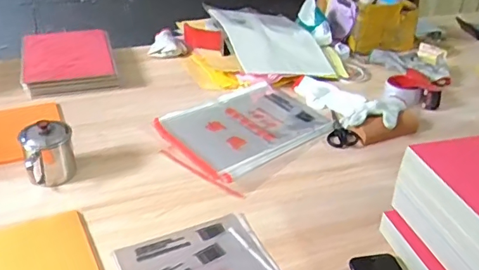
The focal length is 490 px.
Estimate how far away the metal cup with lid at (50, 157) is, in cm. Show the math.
Endpoints: (47, 120), (47, 186)
Physical size ≈ 12.1 cm
Apparent size = 186 − 120 = 66 px
Depth = focal length × physical size ÷ apparent size = 490 × 12.1 ÷ 66 = 89.8 cm
